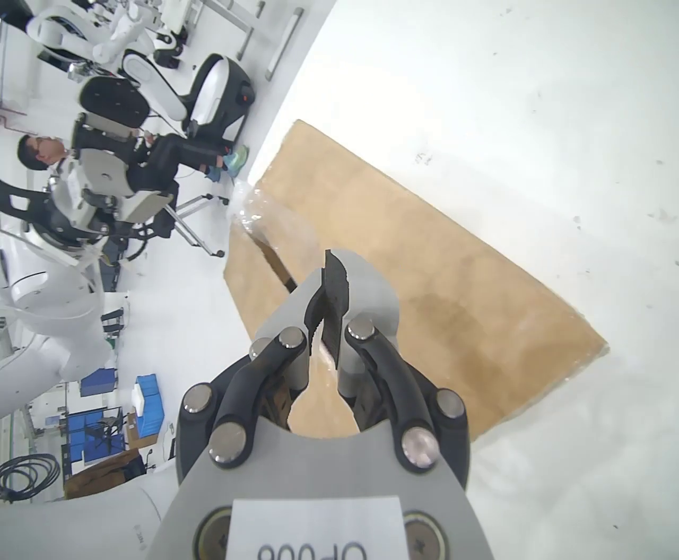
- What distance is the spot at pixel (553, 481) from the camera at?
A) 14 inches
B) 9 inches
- B) 9 inches
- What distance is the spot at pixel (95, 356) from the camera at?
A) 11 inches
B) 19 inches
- B) 19 inches
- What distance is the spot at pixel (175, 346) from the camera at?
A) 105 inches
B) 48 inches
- A) 105 inches
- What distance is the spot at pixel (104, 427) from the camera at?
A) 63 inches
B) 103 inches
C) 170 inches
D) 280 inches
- C) 170 inches
